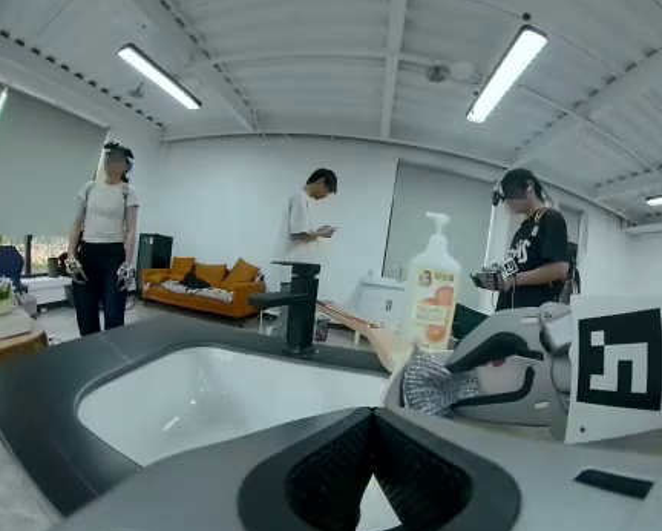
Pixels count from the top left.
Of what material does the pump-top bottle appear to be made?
The pump-top bottle appears to be made of translucent plastic.
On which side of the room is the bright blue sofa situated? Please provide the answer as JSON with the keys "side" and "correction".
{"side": "left", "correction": "The sofa is orange, not bright blue."}
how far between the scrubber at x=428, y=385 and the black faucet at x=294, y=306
0.30 m
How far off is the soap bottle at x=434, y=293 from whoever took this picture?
0.38 m
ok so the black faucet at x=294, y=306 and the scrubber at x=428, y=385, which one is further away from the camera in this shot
The black faucet
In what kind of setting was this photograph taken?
An indoor room with a sink
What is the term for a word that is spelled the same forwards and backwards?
A palindrome
